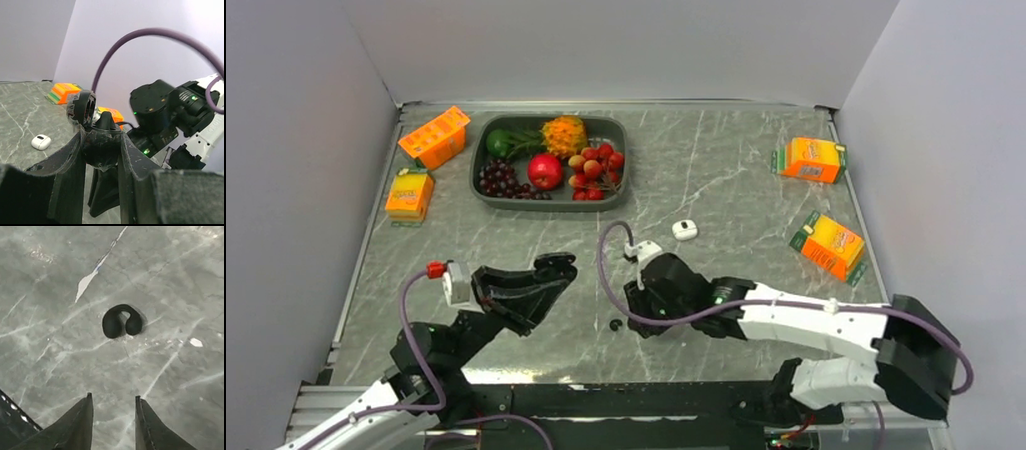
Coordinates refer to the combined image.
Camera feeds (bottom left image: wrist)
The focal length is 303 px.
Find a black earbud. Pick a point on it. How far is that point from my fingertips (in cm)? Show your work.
Where the fingertips would meet: at (112, 405), depth ≈ 14.9 cm
Black earbud: at (121, 321), depth ≈ 21.0 cm
Forward = object depth − fingertip depth = 21.0 − 14.9 = 6.1 cm
Right of the fingertips ≈ 0.4 cm
Down from the fingertips ≈ -5.1 cm
Distance = √(forward² + right² + down²) = √(6.1² + 0.4² + (-5.1)²) = 8.0 cm
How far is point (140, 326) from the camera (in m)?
0.202
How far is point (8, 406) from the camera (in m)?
0.252
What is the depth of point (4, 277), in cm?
23.2
